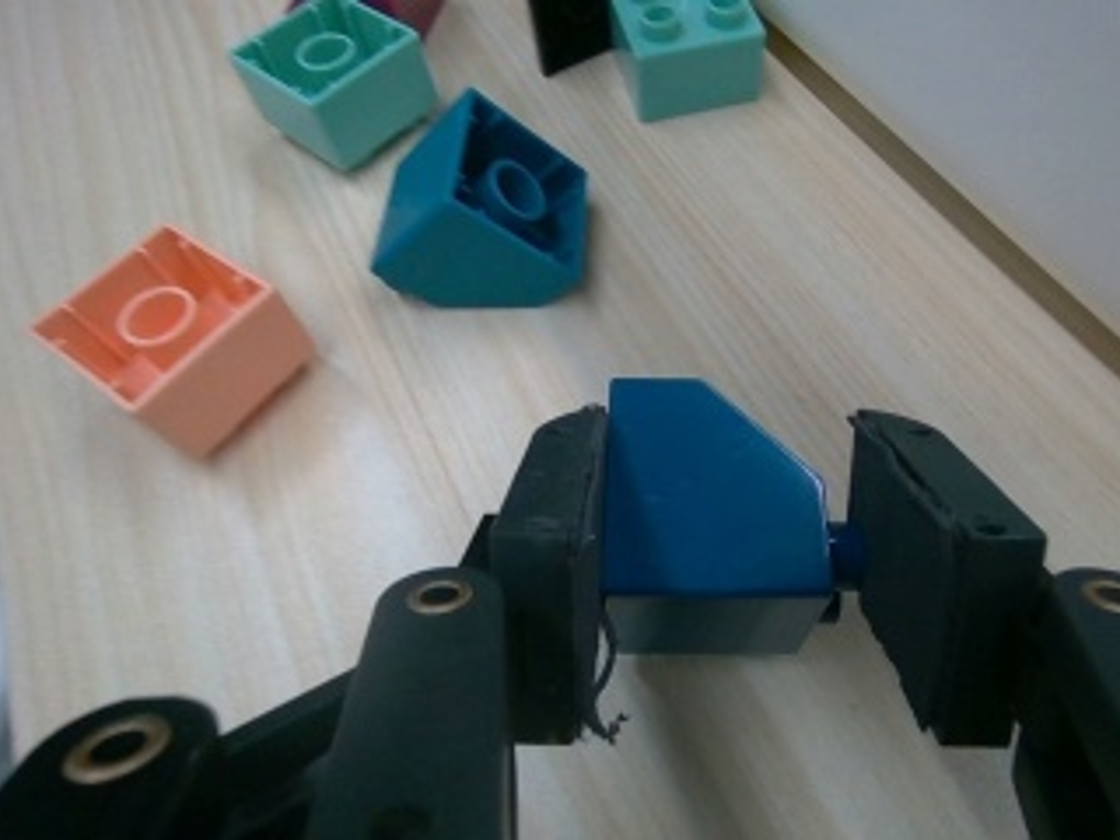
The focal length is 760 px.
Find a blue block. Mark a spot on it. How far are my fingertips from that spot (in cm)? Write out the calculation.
Where the fingertips would meet: at (723, 464), depth ≈ 11.2 cm
Blue block: at (481, 243), depth ≈ 14.6 cm
Ahead = object depth - fingertip depth = 14.6 - 11.2 = 3.4 cm
Right of the fingertips ≈ -4.4 cm
Down from the fingertips ≈ -4.0 cm
Total distance = √(ahead² + right² + down²) = √(3.4² + (-4.4)² + (-4.0)²) = 6.8 cm
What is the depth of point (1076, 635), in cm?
6.3
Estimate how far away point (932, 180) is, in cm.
17.7
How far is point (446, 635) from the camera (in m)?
0.06
